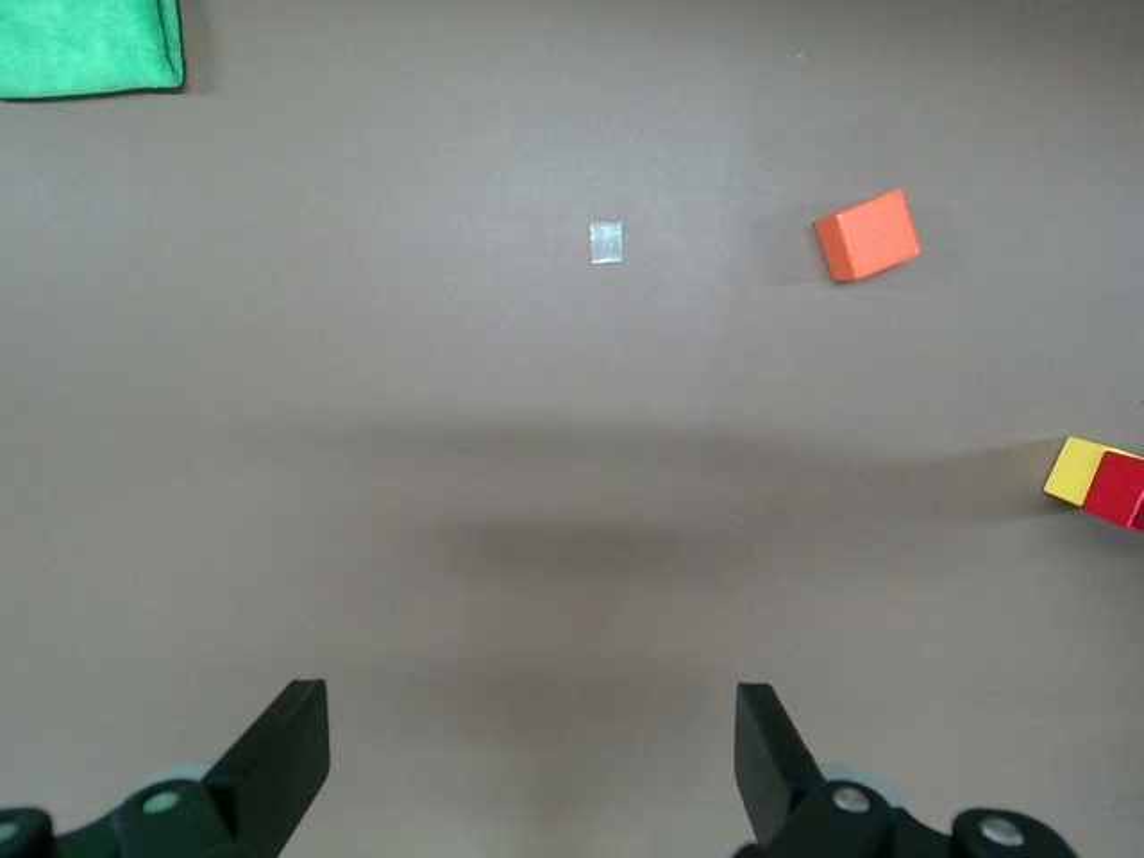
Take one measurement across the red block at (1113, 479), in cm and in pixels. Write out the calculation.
Real size: about 5.2 cm
Opposite edges: (1113, 453), (1113, 521)
Size in the image = 521 - 453 = 68 px
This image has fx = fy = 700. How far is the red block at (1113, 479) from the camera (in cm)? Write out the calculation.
Distance from the camera = focal length * real size / size in the image = 700 * 5.2 / 68 = 53.5 cm
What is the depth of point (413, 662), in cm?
61.8
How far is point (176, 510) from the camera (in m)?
0.591
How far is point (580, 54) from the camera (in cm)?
51.5
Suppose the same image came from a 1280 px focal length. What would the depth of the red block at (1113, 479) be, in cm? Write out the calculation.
Distance from the camera = focal length * real size / size in the image = 1280 * 5.2 / 68 = 97.9 cm
